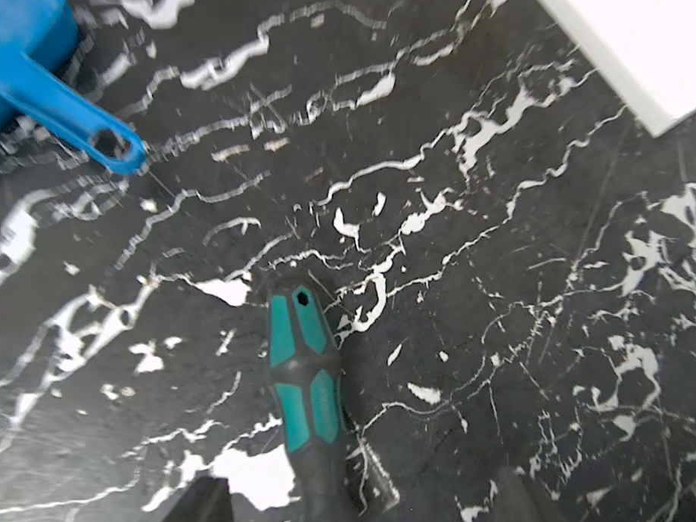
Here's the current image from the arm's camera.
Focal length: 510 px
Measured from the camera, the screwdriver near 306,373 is 20.5 cm away.
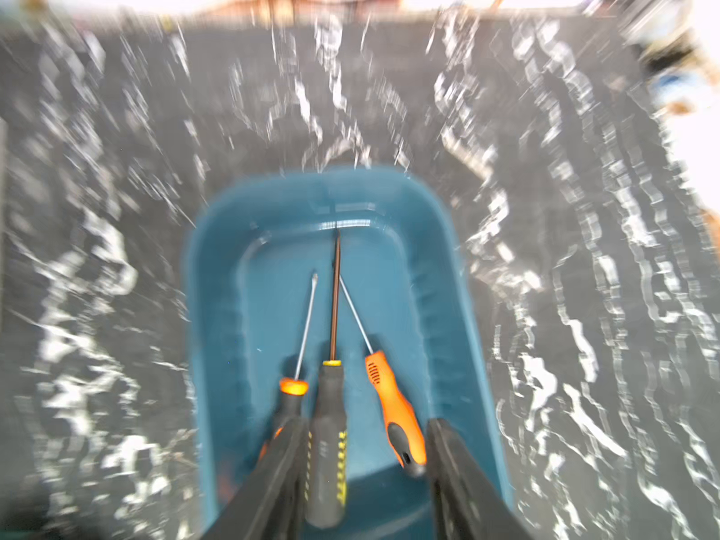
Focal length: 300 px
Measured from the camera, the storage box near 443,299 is 21.9 cm away.
